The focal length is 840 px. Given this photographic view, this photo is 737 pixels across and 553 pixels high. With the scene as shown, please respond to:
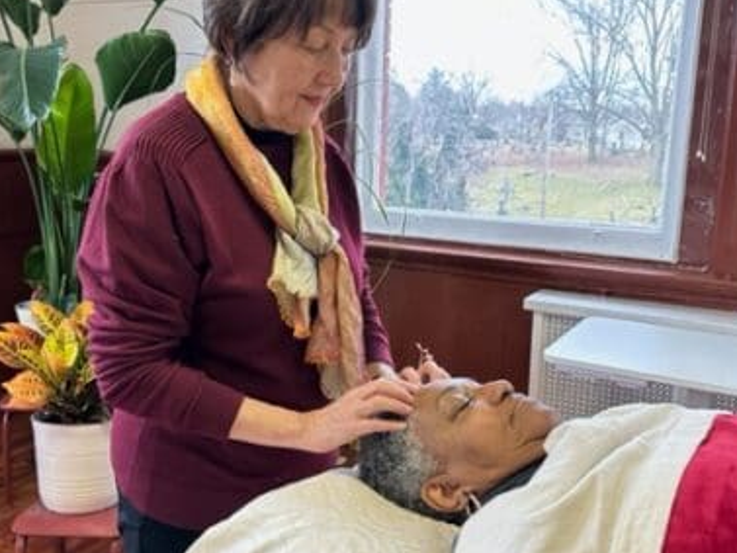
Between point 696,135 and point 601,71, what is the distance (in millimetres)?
318

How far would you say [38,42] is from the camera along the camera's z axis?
321 centimetres

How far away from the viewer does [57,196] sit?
252 cm

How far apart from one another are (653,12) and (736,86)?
1.01ft

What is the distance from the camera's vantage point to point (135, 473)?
1125mm

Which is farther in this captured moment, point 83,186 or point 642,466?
point 83,186

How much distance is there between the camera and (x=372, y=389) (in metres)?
1.07

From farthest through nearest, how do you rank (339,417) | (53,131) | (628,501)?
(53,131), (339,417), (628,501)

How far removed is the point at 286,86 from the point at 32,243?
267 centimetres

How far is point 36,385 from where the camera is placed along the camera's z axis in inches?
75.9

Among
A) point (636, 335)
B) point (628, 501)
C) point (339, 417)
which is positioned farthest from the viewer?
point (636, 335)

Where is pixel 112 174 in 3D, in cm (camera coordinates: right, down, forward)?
(-32, -13, 103)

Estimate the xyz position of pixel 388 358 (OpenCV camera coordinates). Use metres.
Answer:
(0.03, 0.13, 1.37)

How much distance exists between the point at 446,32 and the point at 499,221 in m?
0.59

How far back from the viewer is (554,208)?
8.03ft

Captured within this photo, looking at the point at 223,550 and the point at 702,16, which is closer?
the point at 223,550

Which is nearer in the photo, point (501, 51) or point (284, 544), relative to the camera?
point (284, 544)

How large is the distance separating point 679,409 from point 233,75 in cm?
72

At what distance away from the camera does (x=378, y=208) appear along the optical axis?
106 inches

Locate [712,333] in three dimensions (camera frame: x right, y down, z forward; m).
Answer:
(0.83, 0.14, 2.05)

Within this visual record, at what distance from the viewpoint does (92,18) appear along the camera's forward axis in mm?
3200

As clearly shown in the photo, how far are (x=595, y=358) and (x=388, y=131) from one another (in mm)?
1150

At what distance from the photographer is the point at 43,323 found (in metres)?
1.94
